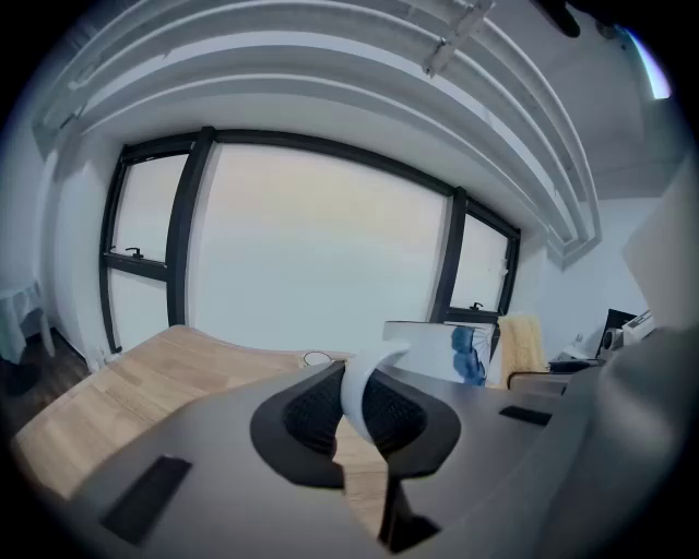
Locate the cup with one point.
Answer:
(443, 351)

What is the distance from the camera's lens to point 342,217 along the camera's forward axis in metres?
0.870

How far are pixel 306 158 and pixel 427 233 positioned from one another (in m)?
0.856

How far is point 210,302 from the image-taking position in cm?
79.7

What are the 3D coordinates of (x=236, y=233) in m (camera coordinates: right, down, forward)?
(-0.600, -0.265, 0.779)

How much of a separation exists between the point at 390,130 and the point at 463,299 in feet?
3.825

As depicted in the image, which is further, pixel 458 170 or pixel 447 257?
pixel 447 257

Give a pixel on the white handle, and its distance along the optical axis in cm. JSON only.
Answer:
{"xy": [364, 382], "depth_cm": 8.9}

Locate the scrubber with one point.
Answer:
(522, 343)

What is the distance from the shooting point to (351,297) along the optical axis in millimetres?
938

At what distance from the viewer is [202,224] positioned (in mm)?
731

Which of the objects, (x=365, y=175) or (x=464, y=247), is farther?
(x=464, y=247)

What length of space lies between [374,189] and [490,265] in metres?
1.101

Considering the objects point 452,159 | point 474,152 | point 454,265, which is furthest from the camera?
point 454,265

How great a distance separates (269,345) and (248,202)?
0.820m

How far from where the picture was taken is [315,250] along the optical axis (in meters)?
0.867

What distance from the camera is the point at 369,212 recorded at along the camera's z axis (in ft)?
2.928

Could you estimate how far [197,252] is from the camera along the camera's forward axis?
0.745 m

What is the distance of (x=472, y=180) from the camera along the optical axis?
2.570 feet

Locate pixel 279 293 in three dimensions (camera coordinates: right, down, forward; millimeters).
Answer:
(-373, 62, 862)
